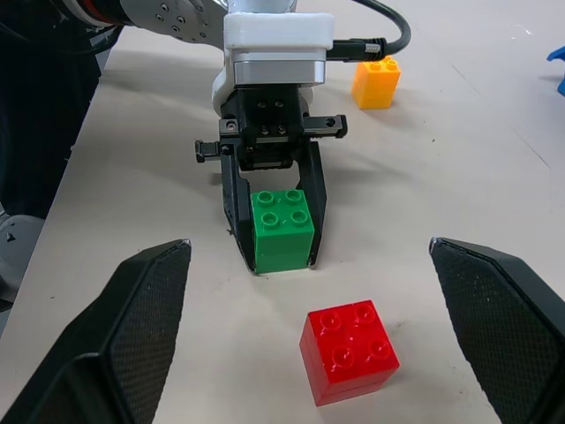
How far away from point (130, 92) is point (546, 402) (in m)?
0.342

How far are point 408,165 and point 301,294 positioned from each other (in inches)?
5.63

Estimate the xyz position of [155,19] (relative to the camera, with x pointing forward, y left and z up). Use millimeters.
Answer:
(237, 84, 132)

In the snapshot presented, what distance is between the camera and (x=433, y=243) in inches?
3.93

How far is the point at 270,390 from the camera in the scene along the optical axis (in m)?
0.157

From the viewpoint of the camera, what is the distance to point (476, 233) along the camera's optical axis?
228 millimetres

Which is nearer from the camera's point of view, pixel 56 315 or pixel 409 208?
pixel 56 315

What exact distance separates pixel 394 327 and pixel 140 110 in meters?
0.256

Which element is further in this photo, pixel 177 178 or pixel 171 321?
pixel 177 178

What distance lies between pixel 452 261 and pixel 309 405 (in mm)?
102

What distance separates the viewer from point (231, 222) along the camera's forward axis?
7.66 inches

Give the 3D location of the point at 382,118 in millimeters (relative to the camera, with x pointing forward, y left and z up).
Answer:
(309, -93, 83)

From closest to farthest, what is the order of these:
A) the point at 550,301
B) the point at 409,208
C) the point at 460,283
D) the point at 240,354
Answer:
the point at 550,301 → the point at 460,283 → the point at 240,354 → the point at 409,208

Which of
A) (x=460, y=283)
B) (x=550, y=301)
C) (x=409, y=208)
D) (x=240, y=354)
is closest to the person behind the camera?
(x=550, y=301)

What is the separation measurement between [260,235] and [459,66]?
0.356 m

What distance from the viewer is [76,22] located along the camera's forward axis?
0.302 m

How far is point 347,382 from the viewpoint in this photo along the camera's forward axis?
136 millimetres

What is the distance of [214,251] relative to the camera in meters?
0.204

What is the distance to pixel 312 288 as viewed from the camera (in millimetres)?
193

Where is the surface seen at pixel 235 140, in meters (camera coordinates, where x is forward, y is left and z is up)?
(0.200, 0.025, 0.041)

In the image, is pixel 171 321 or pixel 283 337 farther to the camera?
pixel 283 337

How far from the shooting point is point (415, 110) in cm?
32.2

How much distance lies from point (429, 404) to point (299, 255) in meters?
0.091
